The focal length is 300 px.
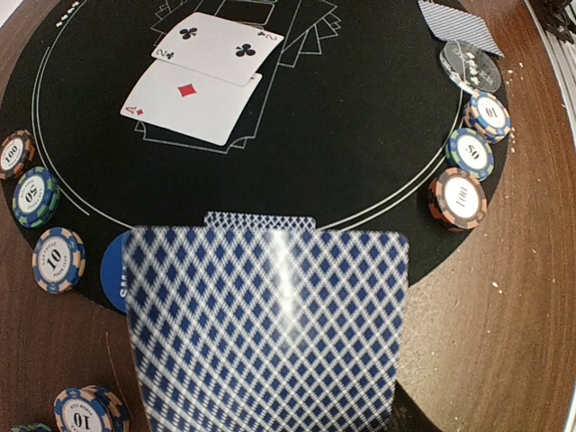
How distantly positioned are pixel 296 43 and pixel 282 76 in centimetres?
3.7

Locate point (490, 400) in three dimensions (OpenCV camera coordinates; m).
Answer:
(0.133, 0.120, 0.155)

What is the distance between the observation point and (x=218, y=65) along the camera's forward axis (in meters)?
0.190

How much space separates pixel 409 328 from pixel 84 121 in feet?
0.851

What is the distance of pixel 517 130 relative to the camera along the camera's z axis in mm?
208

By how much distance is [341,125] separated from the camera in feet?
0.613

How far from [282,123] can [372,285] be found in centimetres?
14.7

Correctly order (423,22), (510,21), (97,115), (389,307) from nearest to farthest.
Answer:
(389,307), (97,115), (423,22), (510,21)

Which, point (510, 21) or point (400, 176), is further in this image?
point (510, 21)

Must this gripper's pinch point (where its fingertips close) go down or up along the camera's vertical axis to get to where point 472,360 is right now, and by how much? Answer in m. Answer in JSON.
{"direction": "down", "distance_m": 0.035}

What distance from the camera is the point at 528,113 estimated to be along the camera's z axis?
0.216m

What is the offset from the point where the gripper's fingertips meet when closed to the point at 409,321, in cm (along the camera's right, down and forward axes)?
(6.6, 0.4, 7.1)

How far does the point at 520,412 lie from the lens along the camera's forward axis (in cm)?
15.3

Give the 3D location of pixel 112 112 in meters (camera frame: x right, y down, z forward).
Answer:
(-0.130, -0.079, 0.177)

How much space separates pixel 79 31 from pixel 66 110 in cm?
10.3

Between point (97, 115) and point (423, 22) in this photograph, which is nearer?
point (97, 115)

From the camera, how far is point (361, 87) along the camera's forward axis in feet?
0.643

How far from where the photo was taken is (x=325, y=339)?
0.057 metres

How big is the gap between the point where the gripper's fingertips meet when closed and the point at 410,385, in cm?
10.1

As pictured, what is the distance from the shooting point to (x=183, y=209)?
16.6cm

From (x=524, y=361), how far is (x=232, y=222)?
22.5 centimetres

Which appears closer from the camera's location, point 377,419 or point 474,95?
point 377,419

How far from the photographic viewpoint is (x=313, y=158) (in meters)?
0.179

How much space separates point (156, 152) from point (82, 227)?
6.8 centimetres

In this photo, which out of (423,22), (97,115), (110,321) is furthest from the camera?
(423,22)

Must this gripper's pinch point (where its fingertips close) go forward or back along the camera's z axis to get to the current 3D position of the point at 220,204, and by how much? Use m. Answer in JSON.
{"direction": "forward", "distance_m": 0.075}

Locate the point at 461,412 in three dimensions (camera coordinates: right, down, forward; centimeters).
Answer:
(10.8, 12.3, 15.2)
